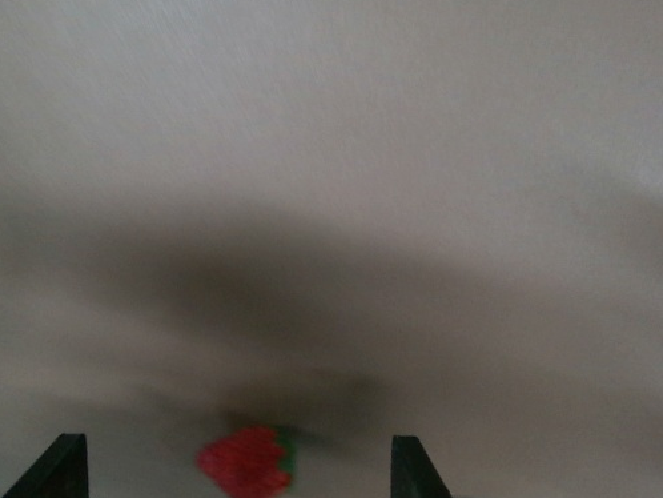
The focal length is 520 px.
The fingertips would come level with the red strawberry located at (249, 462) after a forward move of 4 centimeters.
